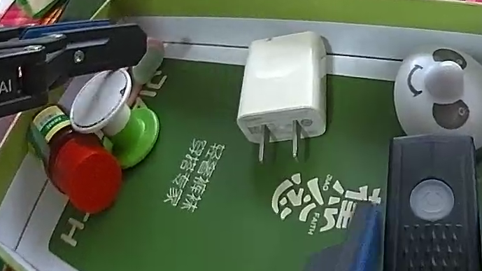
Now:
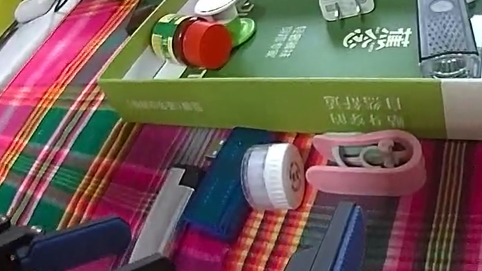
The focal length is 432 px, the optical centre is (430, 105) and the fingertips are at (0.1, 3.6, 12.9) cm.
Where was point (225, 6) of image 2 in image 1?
[111, 114]
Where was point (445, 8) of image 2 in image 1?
[438, 209]
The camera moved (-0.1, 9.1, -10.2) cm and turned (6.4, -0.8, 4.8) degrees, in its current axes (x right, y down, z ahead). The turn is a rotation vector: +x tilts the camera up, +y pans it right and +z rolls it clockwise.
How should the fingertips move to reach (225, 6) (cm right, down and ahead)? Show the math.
Same point in image 1: (111, 114)
Lens distortion: too large to triangulate
Depth ≈ 23.4 cm
Right of the camera ≈ -12.3 cm
Down from the camera ≈ -6.0 cm
Offset = (right, down, depth) - fingertips = (-12.3, -6.0, 23.4) - (0.1, 3.6, 12.9) = (-12.4, -9.6, 10.5) cm
Would the fingertips close on that exact spot? no
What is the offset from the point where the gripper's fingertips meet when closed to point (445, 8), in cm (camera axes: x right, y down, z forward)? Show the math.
Same point in image 1: (438, 209)
Lens distortion: small
Without the rotation = (438, 209) rotated by (-6.4, 0.8, -4.8) degrees = (455, 260)
Shift in y = 260 - 8 = 252 px
Pixels from centre = 260 - 105 = 155 px
Depth = (focal length * move down - pixels from centre * move ahead) / shift = (432 * 9.1 - 155 * (-10.2)) / 252 = (3931.2 - (-1581)) / 252 = 5512.2 / 252 = 21.9 cm
Right of the camera = (x - centre x) * depth / focal length = (445 - 430) * 21.9 / 432 = 0.8 cm
Down from the camera = (y - centre y) * depth / focal length = (8 - 105) * 21.9 / 432 = -4.9 cm
Offset = (right, down, depth) - fingertips = (0.8, -4.9, 21.9) - (0.1, 3.6, 12.9) = (0.7, -8.5, 9.0) cm
Would the fingertips close on that exact spot? no
